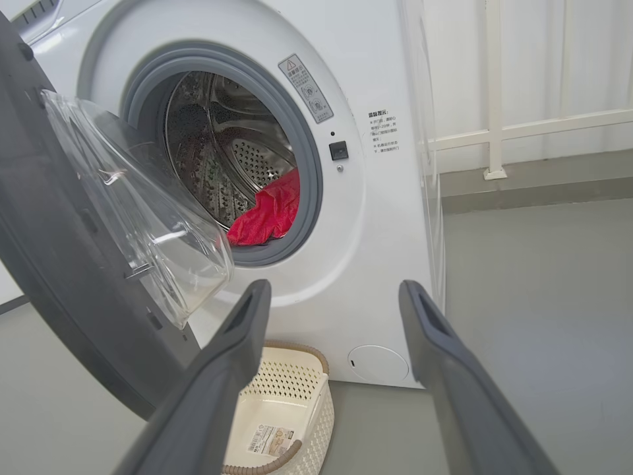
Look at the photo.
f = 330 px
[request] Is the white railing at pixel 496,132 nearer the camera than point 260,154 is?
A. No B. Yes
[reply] A
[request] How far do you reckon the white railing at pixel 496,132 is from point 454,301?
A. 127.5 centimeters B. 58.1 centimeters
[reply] B
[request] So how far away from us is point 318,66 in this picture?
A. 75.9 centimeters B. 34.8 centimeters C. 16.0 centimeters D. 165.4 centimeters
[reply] B
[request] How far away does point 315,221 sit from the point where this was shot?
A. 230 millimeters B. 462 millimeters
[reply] B
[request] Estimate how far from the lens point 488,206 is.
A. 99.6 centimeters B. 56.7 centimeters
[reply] A
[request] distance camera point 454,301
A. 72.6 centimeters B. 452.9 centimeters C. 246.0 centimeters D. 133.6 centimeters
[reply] A
